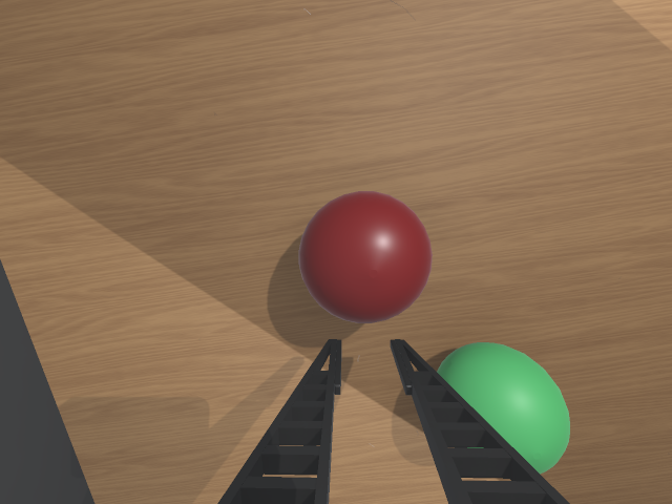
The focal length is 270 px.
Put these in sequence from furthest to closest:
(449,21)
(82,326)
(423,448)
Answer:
1. (423,448)
2. (82,326)
3. (449,21)

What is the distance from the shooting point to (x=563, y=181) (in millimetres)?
167

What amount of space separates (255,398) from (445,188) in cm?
19.2

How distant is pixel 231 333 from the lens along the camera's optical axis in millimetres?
183

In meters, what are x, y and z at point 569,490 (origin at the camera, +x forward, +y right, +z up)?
(0.210, 0.181, -0.186)

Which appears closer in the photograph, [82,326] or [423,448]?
[82,326]

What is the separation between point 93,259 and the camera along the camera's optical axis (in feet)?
0.566

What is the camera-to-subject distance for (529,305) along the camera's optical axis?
182 mm

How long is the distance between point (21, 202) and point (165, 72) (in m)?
0.120

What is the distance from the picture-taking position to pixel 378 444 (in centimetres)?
20.0

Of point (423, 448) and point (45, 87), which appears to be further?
point (423, 448)

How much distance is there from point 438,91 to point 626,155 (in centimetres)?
12.3

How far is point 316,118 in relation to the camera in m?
0.159

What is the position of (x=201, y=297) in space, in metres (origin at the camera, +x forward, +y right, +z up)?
(0.178, -0.089, -0.030)

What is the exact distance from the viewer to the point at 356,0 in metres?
0.148

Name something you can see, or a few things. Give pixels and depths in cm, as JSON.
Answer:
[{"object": "ball", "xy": [365, 256], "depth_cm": 10.7}]

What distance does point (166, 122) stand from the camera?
15.8 centimetres

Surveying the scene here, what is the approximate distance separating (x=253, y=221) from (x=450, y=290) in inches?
5.34
